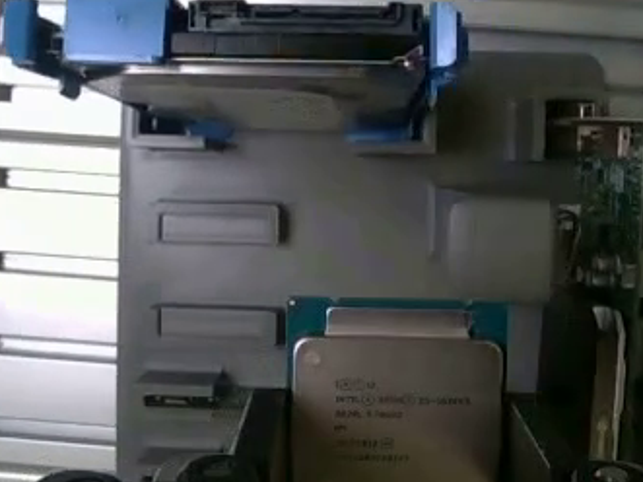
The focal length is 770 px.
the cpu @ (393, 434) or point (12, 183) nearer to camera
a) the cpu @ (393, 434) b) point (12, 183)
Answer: a) the cpu @ (393, 434)
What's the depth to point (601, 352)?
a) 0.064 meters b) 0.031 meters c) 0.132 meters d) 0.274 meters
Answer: d) 0.274 meters
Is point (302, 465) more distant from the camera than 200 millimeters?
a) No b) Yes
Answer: a) No
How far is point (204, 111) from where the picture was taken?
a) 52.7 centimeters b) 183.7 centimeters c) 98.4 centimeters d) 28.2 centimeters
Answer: d) 28.2 centimeters
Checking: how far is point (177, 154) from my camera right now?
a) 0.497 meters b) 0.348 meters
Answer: b) 0.348 meters
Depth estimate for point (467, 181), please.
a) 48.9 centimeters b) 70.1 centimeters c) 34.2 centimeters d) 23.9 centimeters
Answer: c) 34.2 centimeters
